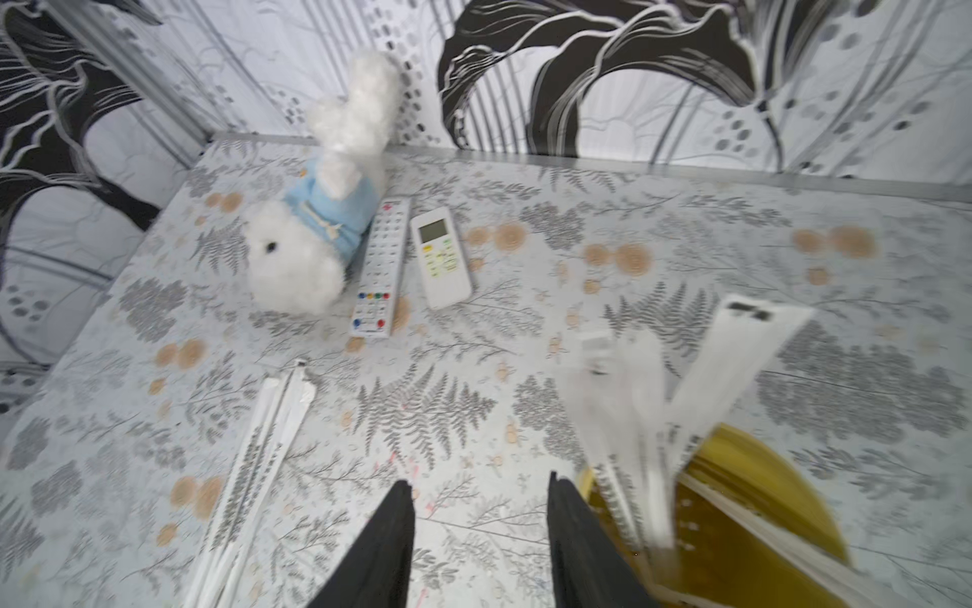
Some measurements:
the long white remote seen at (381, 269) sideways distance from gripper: 126 mm to the left
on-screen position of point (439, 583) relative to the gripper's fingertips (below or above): below
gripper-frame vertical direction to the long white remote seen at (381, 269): down
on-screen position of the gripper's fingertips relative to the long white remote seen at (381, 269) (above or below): below
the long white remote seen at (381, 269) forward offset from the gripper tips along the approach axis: 329 mm
